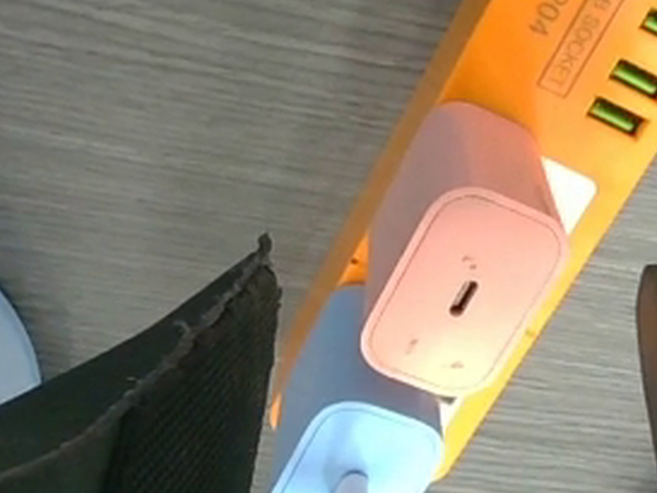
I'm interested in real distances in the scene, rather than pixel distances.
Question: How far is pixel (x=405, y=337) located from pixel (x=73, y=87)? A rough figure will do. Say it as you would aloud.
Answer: Eleven centimetres

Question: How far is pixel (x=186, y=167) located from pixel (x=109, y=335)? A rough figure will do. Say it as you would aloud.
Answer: Six centimetres

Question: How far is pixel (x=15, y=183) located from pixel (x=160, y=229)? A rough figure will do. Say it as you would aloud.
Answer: Four centimetres

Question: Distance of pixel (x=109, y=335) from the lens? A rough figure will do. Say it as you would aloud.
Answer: Twenty-seven centimetres

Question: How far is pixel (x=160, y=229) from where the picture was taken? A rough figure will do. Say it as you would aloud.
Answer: Twenty-five centimetres

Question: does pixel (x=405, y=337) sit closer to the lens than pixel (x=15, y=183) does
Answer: Yes

